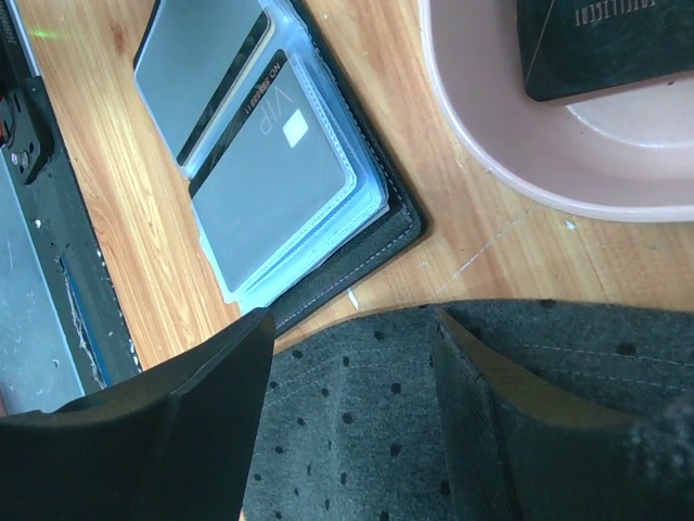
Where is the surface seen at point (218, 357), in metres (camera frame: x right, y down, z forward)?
(-0.028, 0.021, 0.103)

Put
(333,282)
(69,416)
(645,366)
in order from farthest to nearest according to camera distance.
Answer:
1. (333,282)
2. (645,366)
3. (69,416)

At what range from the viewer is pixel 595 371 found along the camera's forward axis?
0.117 meters

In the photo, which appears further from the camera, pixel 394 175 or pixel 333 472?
pixel 333 472

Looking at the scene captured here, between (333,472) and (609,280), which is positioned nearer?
(609,280)

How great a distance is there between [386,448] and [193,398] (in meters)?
0.102

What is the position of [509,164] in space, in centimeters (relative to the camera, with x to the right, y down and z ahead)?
(3.0, -1.8, 8.4)

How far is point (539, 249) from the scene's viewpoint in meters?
0.125

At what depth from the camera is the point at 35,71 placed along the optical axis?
1.125 ft

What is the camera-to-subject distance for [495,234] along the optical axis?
13.3 centimetres

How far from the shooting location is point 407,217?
0.144 meters

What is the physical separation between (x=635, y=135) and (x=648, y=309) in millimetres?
41

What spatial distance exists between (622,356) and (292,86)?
12.5cm

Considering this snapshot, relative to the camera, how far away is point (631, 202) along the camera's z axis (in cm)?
7.4

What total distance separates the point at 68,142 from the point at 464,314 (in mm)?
309

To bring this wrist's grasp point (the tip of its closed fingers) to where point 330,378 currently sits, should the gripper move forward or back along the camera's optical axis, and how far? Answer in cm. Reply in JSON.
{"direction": "forward", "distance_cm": 3.7}

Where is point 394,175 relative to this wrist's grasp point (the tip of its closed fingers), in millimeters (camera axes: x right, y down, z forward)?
(14, -45, -5)

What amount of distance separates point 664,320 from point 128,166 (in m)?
0.273

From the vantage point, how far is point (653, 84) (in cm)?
9.5

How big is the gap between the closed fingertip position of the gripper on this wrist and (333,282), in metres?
0.025

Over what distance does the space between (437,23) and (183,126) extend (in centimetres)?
14.8

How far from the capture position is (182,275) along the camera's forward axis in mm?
259

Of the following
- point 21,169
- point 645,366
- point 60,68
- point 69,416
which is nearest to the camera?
point 69,416

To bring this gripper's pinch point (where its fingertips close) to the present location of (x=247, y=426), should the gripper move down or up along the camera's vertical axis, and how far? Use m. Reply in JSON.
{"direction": "down", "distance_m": 0.024}

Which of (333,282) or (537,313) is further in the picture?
(333,282)

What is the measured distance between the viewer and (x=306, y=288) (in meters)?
0.180

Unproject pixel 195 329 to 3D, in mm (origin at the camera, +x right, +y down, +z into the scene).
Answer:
(-83, 38, 261)
